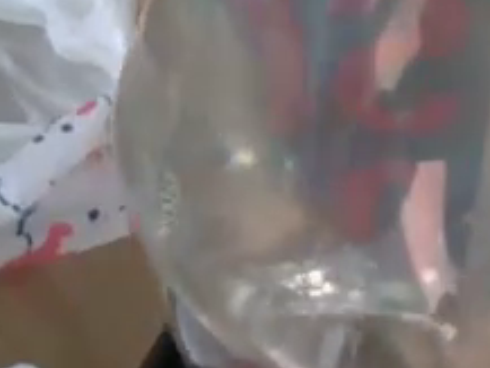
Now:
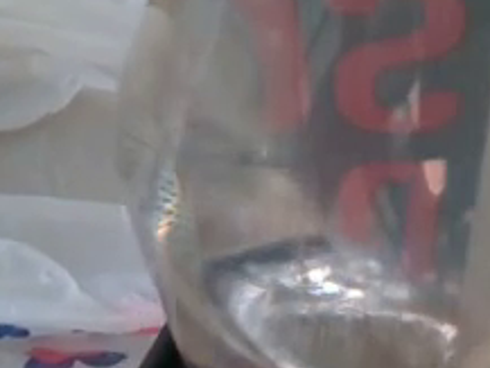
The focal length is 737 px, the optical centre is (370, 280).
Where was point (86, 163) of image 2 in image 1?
out of view
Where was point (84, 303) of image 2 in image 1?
out of view
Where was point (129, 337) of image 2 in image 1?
out of view
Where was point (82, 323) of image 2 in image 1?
out of view
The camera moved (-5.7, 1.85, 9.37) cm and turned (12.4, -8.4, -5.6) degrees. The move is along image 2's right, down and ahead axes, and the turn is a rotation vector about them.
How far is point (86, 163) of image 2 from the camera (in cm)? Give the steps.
Match in image 1: out of view, so can't triangulate
Depth by eye ≈ 30.4 cm
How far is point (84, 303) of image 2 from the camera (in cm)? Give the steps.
Match in image 1: out of view, so can't triangulate
Depth by eye ≈ 18.8 cm
